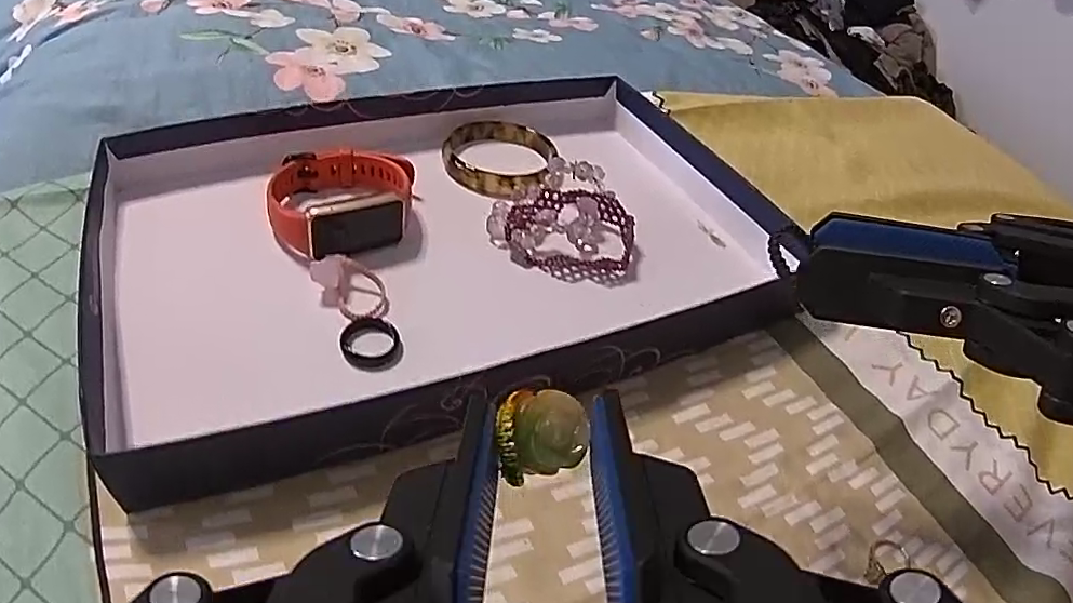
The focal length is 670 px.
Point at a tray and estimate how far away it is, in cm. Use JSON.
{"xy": [121, 326], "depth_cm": 22.5}
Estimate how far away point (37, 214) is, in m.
0.264
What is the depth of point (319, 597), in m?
0.069
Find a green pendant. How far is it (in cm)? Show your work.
Position in the image: (545, 437)
Edge pixels: (538, 388), (543, 476)
Size in the image = sqrt((543 - 538)^2 + (476 - 388)^2) = 88 px
Actual size: about 1.7 cm
Distance = focal length * actual size / size in the image = 670 * 1.7 / 88 = 12.9 cm
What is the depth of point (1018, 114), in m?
1.380
